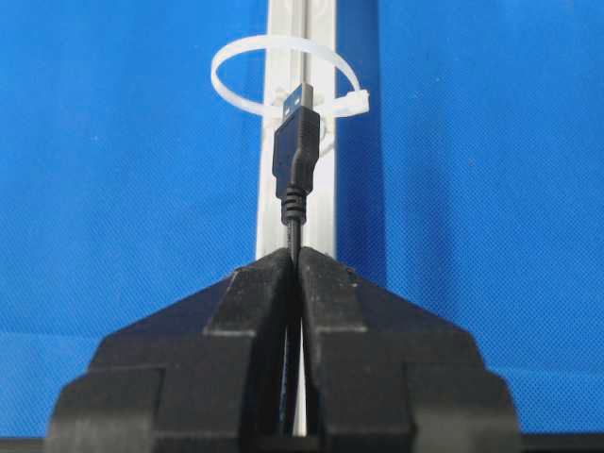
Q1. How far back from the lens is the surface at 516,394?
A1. It's 9.1 inches away.

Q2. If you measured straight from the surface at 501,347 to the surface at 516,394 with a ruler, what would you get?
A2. Just about 0.7 inches.

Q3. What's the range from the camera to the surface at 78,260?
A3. Approximately 9.8 inches.

